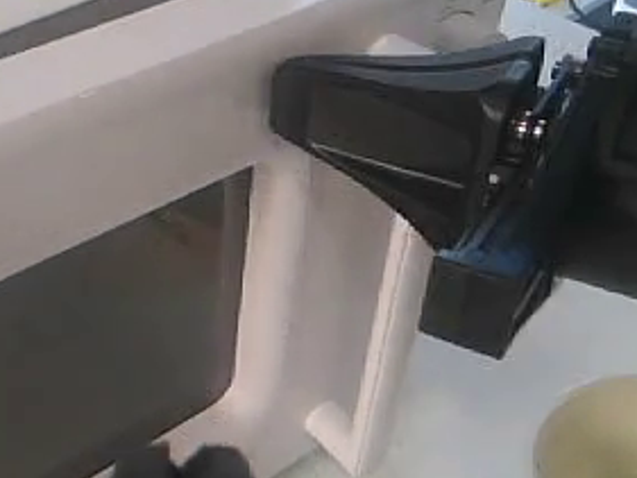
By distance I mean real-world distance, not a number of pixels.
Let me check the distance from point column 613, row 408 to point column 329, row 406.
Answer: 12.5 cm or so.
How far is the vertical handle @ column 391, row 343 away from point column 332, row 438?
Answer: That's roughly 6.3 cm.
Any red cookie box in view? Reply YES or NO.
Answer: NO.
